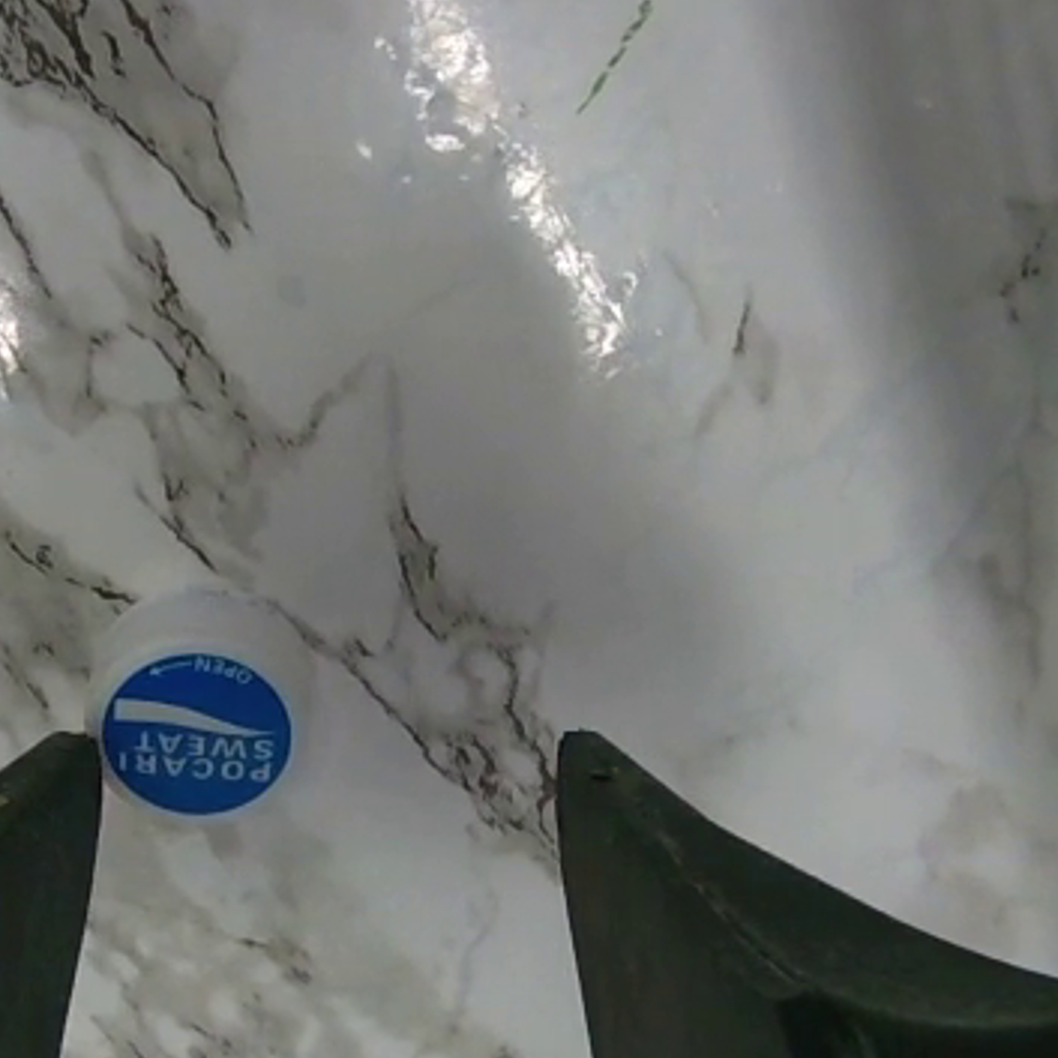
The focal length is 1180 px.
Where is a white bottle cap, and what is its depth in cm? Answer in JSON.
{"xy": [199, 687], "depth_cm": 14.5}
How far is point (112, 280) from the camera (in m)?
0.141
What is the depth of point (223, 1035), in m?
0.197
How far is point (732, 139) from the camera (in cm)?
13.9
